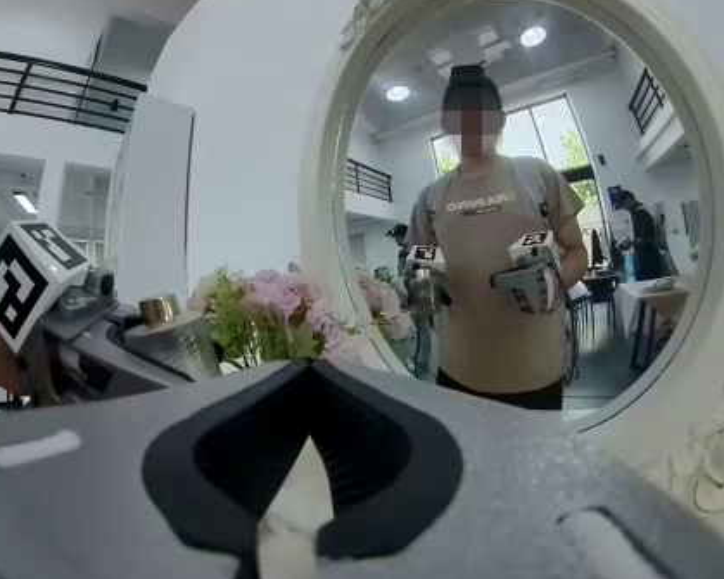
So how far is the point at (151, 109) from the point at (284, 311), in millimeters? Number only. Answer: 1071
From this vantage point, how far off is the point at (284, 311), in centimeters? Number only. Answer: 28.7
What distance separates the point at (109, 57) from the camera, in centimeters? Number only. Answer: 159.5
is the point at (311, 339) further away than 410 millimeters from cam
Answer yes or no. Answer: No.
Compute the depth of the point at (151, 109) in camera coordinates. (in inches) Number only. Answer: 25.6
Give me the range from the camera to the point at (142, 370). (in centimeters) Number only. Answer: 12.5
